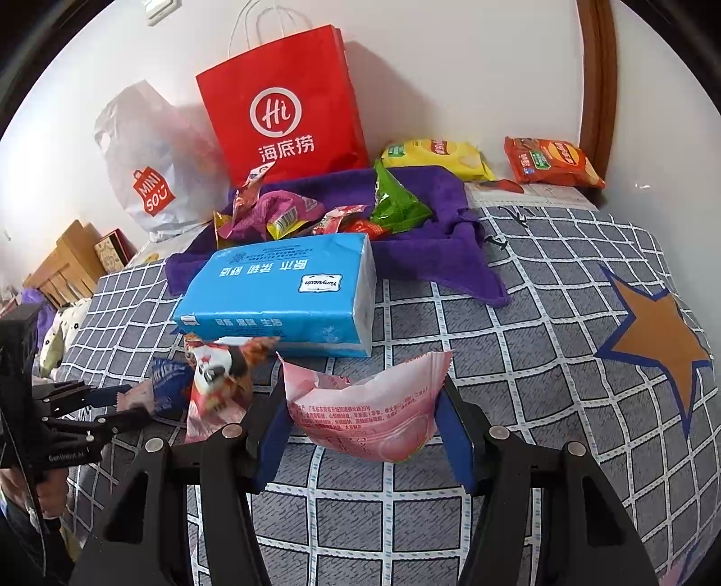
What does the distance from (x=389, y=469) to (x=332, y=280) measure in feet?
0.390

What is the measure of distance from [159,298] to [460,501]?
1.282 ft

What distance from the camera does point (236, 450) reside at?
0.220 feet

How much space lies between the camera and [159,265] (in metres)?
0.346

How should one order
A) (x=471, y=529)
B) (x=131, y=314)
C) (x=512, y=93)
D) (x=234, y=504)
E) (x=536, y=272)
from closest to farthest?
(x=234, y=504) → (x=471, y=529) → (x=536, y=272) → (x=131, y=314) → (x=512, y=93)

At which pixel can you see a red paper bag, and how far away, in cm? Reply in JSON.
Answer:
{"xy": [283, 107], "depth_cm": 31.9}

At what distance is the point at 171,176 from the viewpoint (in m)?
0.351

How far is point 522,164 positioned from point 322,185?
33.2 centimetres

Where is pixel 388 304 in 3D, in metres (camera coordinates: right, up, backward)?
(0.019, 0.002, -0.232)

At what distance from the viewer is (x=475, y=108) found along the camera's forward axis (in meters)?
0.380

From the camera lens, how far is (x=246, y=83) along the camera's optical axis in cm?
28.1

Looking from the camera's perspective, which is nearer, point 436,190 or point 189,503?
point 189,503

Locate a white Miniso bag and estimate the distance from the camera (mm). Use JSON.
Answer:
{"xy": [149, 171], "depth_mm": 332}

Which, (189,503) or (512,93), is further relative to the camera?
(512,93)

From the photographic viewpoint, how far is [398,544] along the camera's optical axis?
10.8cm

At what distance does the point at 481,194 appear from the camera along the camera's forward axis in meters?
0.345

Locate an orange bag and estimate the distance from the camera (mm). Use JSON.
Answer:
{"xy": [549, 162], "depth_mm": 351}

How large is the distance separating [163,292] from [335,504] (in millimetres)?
338

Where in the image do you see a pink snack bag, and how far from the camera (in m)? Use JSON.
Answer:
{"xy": [370, 410], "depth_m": 0.091}

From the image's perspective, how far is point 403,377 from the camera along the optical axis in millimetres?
92

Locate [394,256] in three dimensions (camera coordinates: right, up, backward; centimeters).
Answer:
(2.3, 4.2, -23.0)

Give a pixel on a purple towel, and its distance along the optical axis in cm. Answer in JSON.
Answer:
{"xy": [428, 252], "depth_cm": 22.2}

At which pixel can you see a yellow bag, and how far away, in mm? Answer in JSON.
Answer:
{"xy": [437, 155], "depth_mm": 381}
